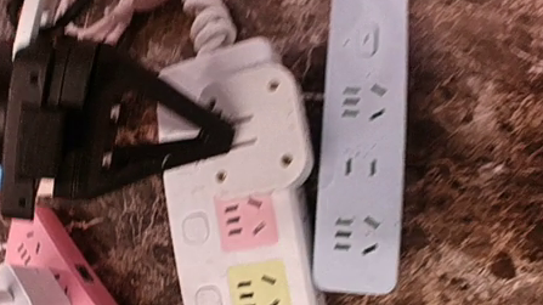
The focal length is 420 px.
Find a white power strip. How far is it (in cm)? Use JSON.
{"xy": [365, 112], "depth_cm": 21.5}
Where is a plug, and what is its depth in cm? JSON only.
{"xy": [33, 301], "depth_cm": 20.3}
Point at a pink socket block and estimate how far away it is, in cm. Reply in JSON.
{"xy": [245, 221], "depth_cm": 22.0}
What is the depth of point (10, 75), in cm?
12.5
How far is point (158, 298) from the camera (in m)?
0.262
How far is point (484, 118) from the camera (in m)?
0.229
